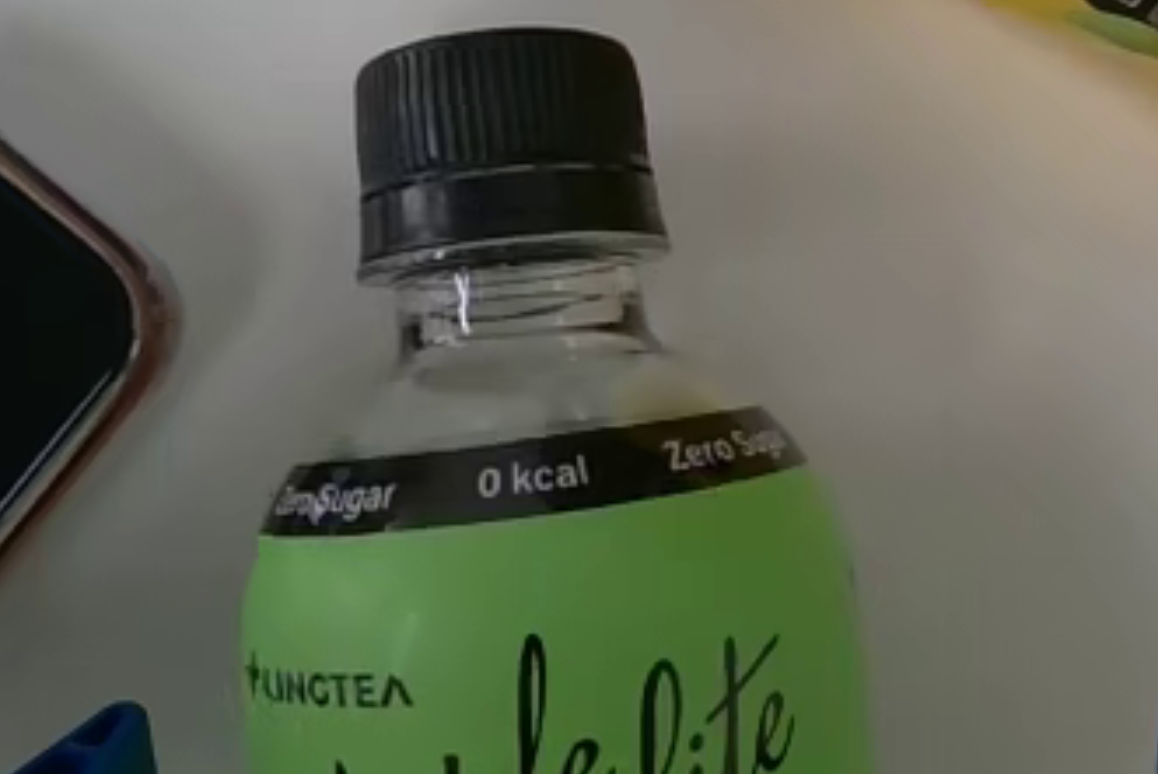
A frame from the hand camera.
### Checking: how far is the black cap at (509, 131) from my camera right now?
13.1 cm, roughly.

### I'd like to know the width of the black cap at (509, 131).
About 2.0 cm.

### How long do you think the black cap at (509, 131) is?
Best guess, 2.9 cm.

